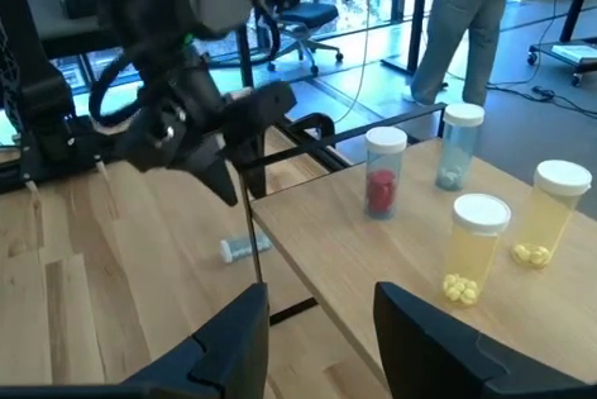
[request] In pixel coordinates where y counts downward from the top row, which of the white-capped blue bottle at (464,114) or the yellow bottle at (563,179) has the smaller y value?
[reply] The white-capped blue bottle.
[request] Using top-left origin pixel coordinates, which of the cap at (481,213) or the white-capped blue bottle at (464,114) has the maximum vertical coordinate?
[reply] The cap.
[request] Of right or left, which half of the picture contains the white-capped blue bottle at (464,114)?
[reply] Right.
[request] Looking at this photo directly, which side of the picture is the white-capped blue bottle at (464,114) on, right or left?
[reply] Right.
